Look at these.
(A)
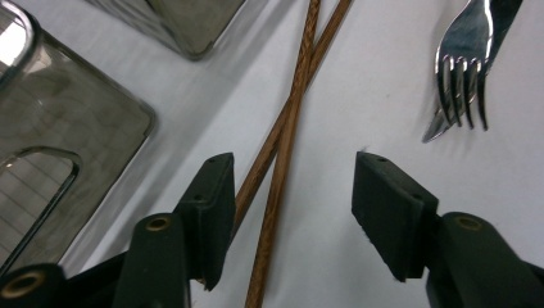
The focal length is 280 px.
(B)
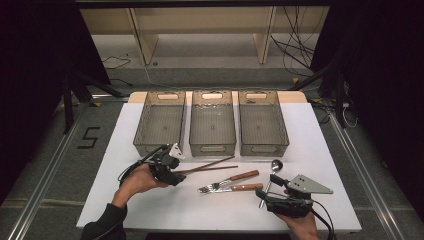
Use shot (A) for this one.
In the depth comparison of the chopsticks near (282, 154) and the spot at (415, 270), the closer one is the spot at (415, 270).
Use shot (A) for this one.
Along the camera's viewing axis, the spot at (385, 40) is 15.1 centimetres out.
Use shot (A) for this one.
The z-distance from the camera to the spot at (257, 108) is 15.0 centimetres.
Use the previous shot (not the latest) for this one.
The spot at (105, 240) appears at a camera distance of 14.4 centimetres.
